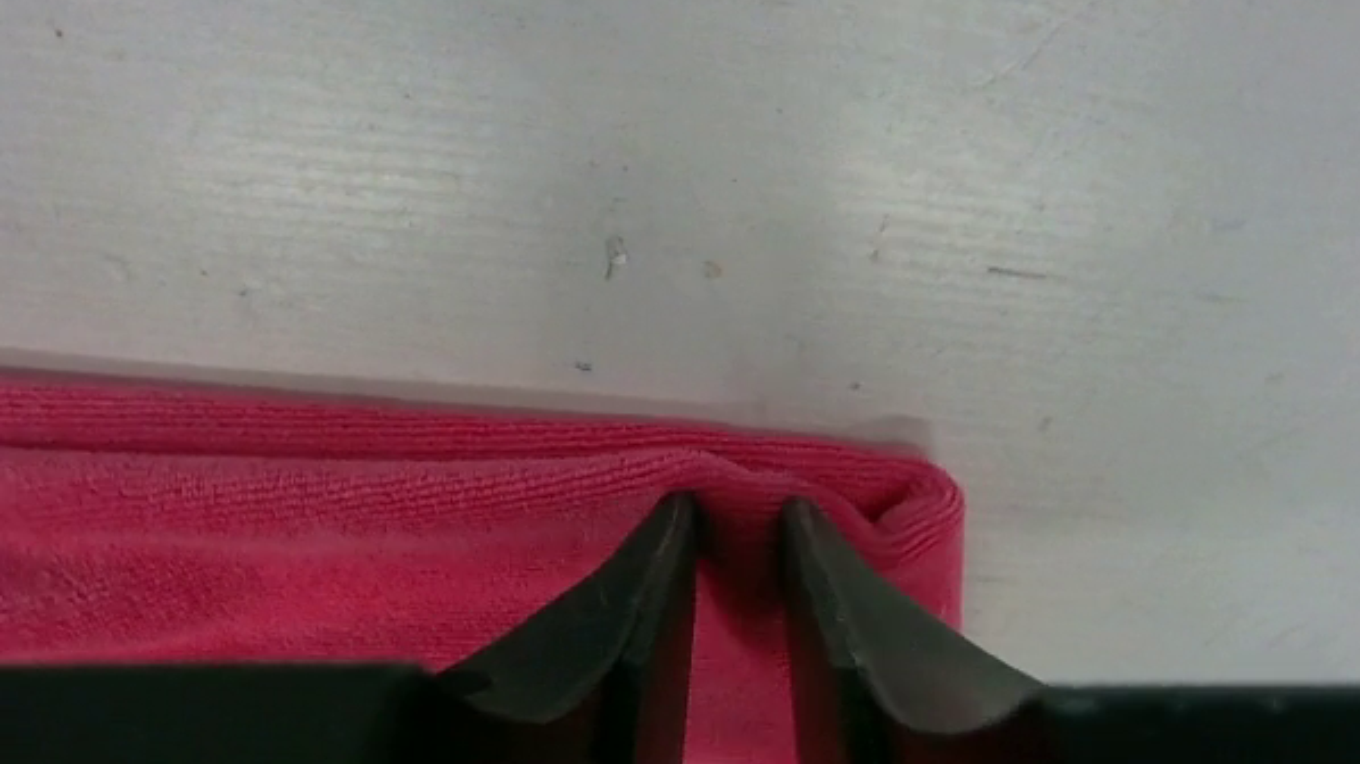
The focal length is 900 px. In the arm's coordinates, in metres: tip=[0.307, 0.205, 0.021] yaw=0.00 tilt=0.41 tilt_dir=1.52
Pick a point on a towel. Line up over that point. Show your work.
Towel: pixel (185, 521)
Where the gripper would land: (737, 513)
Offset right in the picture ≈ -0.091 m
Offset up in the picture ≈ 0.002 m
Picture right, in the arm's axes = (cos(yaw), sin(yaw)) = (cos(0.00), sin(0.00)) = (1.000, 0.000)
Picture up, in the arm's axes = (-sin(yaw), cos(yaw)) = (0.000, 1.000)
Move = offset right · picture right + offset up · picture up = -0.091 · (1.000, 0.000) + 0.002 · (0.000, 1.000) = (-0.091, 0.002) m
New position = tip + move = (0.307, 0.205) + (-0.091, 0.002) = (0.216, 0.207) m
Length of the move = √((-0.091)² + 0.002²) = 0.091 m
Lined up to begin with (within 0.02 m)? 0.091 ≥ 0.02, so no
